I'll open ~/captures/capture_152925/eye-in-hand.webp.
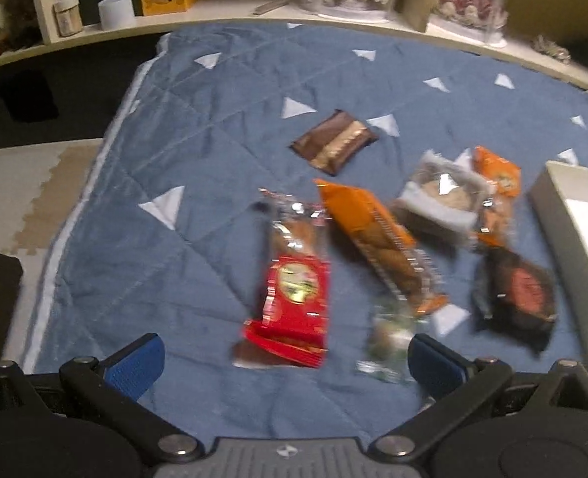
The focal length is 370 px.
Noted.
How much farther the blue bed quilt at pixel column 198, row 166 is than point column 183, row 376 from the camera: 10.9 centimeters.
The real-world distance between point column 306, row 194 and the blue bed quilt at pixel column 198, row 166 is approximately 9.9 centimeters.
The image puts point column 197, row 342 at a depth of 22.8 centimeters.
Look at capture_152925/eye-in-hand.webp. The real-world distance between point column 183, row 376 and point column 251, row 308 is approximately 6.8 centimeters.
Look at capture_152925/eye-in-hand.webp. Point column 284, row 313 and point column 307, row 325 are 1.7 centimeters apart.
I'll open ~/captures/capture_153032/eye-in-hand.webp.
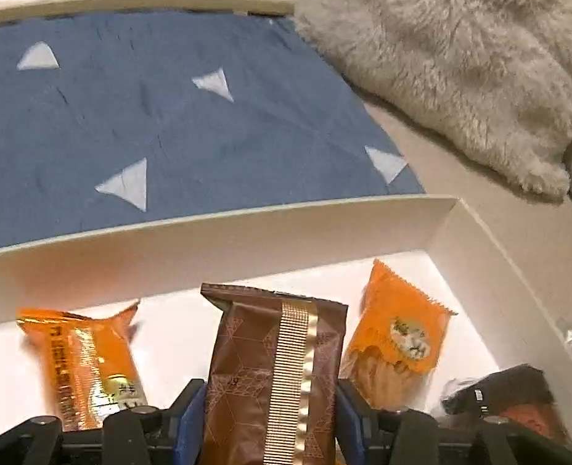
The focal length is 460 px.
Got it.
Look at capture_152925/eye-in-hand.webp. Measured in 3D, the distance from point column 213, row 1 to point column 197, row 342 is 67.5 centimeters.
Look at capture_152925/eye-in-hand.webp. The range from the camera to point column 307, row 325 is 23.0 centimeters.
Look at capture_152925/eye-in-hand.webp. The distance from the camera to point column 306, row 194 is 32.0 centimeters.
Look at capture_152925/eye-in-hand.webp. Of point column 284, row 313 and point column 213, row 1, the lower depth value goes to point column 284, row 313.
